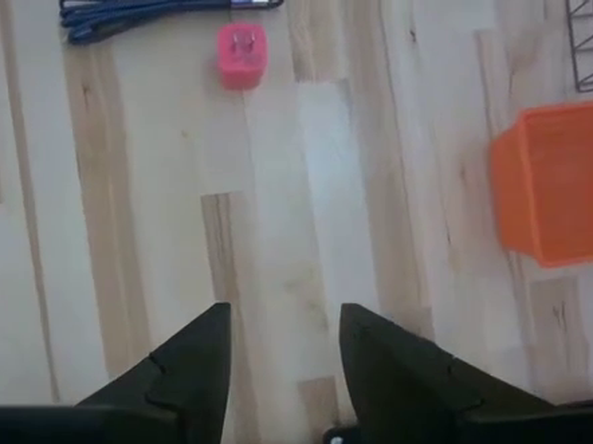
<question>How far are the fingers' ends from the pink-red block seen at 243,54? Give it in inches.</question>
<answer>Approximately 9.8 inches.</answer>
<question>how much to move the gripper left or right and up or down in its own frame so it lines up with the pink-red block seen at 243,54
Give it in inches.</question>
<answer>Left by 0.5 inches, up by 2.9 inches.</answer>
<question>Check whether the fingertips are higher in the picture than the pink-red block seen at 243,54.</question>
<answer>No.</answer>
